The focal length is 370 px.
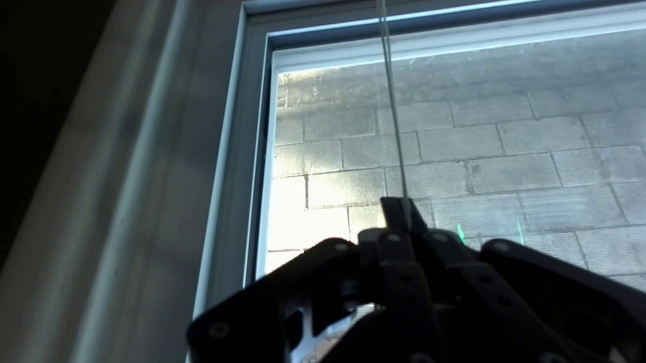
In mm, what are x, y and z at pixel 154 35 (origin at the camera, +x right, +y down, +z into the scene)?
(-134, -116, 290)

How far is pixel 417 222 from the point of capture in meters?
0.140

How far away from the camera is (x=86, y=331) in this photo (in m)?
0.182

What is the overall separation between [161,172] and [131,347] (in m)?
0.106

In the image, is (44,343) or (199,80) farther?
(199,80)

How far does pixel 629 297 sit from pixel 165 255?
0.207 metres

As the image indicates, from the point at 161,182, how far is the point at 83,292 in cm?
7.7

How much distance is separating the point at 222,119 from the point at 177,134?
0.033 meters

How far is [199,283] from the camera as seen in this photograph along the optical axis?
8.01 inches

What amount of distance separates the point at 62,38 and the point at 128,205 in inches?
7.75

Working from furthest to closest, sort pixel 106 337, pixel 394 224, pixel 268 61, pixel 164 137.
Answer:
pixel 268 61, pixel 164 137, pixel 106 337, pixel 394 224

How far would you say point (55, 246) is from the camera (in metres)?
0.196

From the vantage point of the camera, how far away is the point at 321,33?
33.8 cm

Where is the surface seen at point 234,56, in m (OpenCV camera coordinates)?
(-0.073, -0.101, 0.296)

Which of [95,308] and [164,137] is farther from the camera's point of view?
[164,137]

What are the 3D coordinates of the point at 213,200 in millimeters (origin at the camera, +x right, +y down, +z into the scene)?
(-70, 11, 231)

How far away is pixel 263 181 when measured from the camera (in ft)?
0.897

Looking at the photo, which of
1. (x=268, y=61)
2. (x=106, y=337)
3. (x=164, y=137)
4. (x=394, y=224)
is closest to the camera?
(x=394, y=224)

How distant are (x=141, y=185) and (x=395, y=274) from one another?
0.193 metres

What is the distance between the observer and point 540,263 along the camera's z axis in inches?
4.34

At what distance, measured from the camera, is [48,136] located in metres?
0.261

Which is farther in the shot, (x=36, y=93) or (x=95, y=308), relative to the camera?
(x=36, y=93)

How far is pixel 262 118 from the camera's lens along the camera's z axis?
28.8 cm
